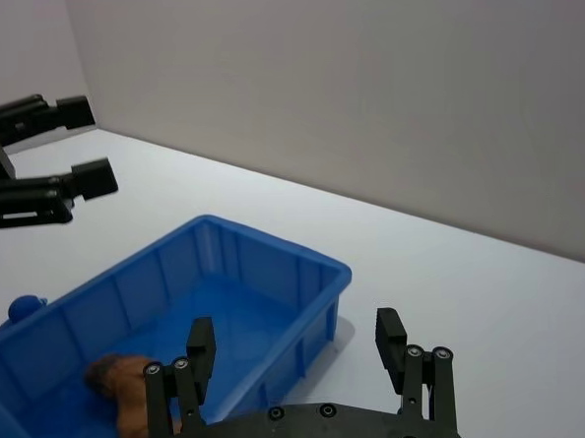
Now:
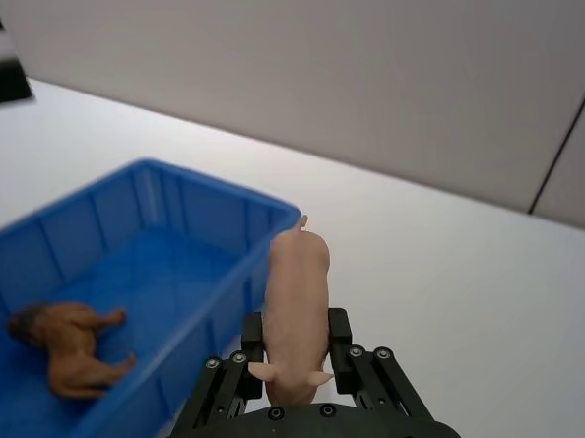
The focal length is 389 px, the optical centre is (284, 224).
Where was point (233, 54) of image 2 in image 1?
[286, 107]
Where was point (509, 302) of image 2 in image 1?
[577, 368]
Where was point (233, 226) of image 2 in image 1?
[286, 281]
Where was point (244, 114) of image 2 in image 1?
[296, 161]
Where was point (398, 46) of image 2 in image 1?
[448, 98]
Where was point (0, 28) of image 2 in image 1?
[91, 121]
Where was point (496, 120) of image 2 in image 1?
[556, 169]
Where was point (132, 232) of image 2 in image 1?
[192, 283]
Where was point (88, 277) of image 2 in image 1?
[152, 326]
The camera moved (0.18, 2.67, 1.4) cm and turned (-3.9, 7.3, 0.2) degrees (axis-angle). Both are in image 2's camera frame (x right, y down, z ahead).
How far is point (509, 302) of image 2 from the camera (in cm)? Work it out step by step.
In image 1: (577, 368)
Lens distortion: small
With the camera's turn undone = (577, 368) rotated by (3.9, -7.3, -0.2) degrees = (501, 328)
Shift in y = 328 - 302 = 26 px
Pixels from centre = 328 - 224 = 104 px
Depth = (focal length * move down - pixels from centre * move ahead) / shift = (389 * 2.67 - 104 * 1.4) / 26 = (1038.63 - 145.6) / 26 = 893.03 / 26 = 34.3 cm
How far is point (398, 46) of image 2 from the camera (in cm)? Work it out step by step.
In image 1: (448, 98)
Lens distortion: small
With the camera's turn undone = (448, 98) rotated by (3.9, -7.3, -0.2) degrees = (395, 74)
Shift in y = 74 - 46 = 28 px
Pixels from centre = 74 - 224 = -150 px
Depth = (focal length * move down - pixels from centre * move ahead) / shift = (389 * 2.67 - (-150) * 1.4) / 28 = (1038.63 - (-210)) / 28 = 1248.63 / 28 = 44.6 cm
